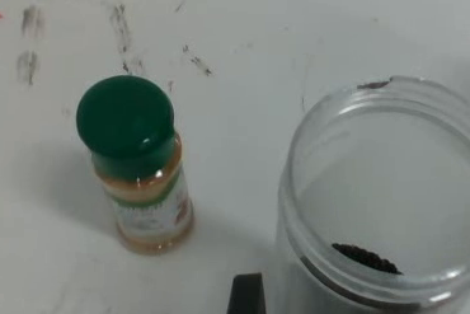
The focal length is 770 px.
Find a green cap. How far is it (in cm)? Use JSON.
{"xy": [123, 113], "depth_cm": 29.3}
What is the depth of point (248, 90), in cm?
42.1
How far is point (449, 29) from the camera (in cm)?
44.9
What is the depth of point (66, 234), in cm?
37.7
